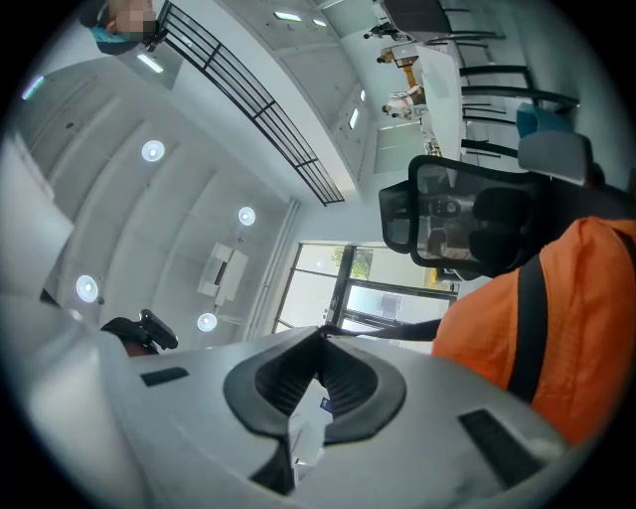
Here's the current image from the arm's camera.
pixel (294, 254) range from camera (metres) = 4.95
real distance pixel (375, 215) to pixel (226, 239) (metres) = 4.55
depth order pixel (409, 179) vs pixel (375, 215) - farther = pixel (375, 215)
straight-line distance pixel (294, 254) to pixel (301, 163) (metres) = 2.80
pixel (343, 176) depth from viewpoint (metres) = 3.25
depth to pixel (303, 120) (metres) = 2.19
